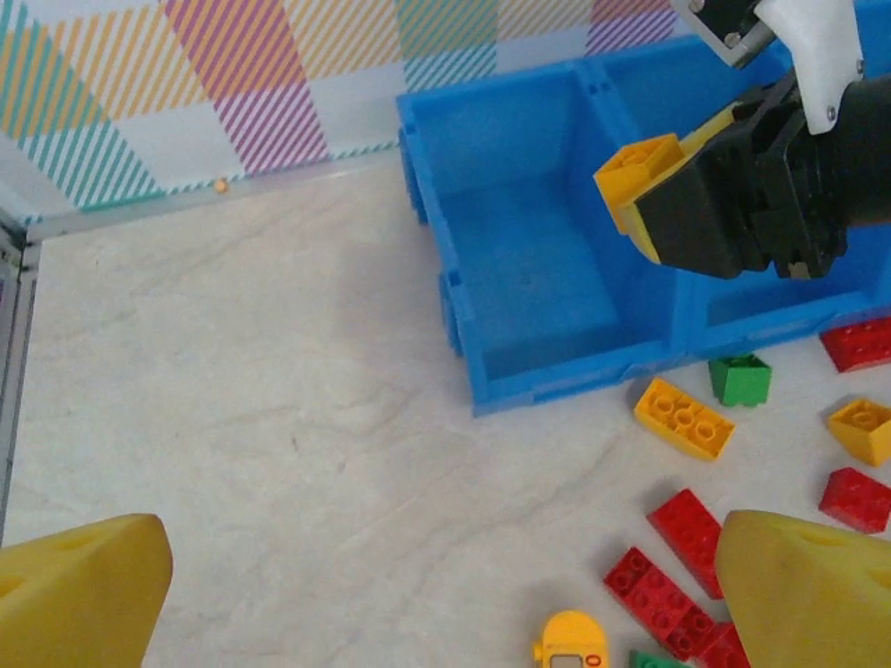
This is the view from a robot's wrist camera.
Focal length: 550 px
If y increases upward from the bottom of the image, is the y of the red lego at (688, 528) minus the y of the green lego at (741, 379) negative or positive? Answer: negative
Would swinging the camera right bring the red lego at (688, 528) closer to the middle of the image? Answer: yes
